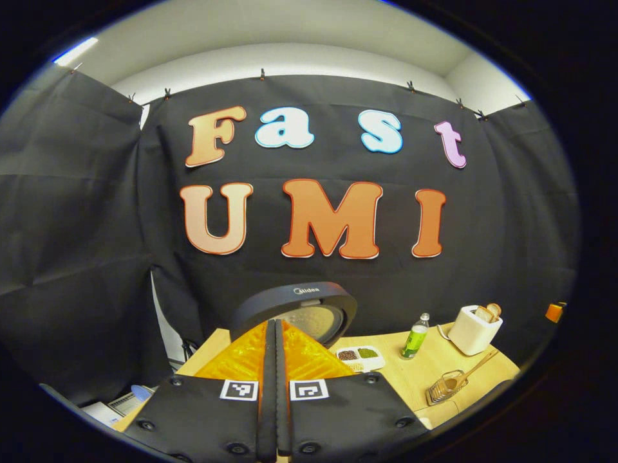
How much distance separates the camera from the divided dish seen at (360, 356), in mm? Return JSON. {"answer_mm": 568}
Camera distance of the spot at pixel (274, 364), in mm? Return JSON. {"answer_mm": 87}
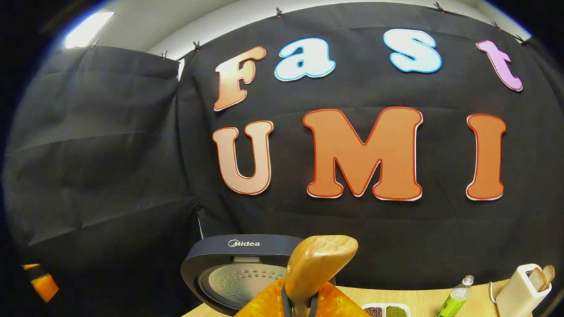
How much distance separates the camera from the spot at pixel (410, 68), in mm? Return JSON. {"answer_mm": 480}
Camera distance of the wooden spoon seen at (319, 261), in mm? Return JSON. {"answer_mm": 87}
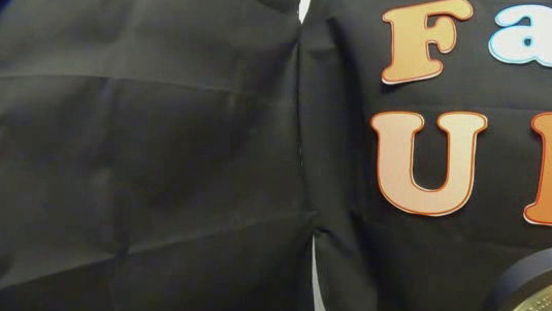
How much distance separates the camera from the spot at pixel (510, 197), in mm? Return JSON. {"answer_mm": 612}
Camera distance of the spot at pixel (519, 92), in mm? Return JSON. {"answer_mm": 622}
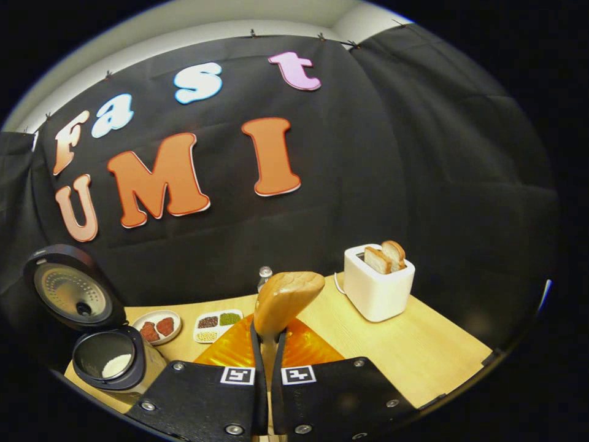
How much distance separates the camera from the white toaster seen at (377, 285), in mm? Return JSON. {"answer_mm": 375}
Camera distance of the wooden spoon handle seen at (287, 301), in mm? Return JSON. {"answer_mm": 96}
